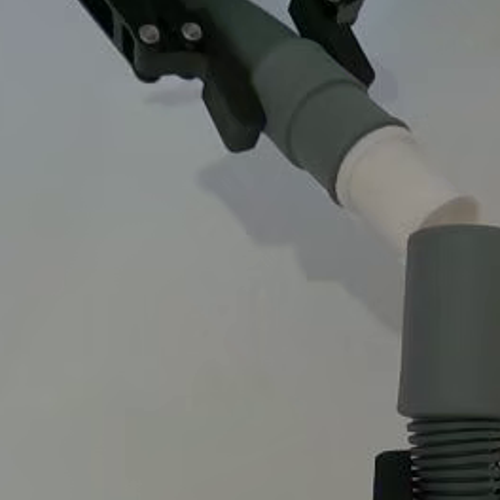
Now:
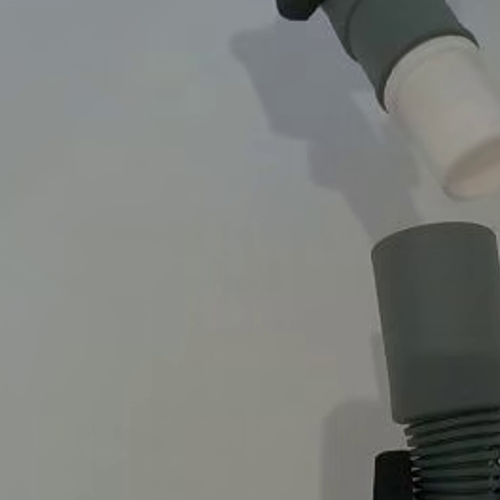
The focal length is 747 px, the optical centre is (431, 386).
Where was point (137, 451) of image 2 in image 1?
out of view
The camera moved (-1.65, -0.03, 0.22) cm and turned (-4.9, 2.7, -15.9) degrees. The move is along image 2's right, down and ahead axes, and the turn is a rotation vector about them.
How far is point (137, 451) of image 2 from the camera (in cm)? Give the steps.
Same point in image 1: out of view, so can't triangulate
Depth ≈ 21.6 cm
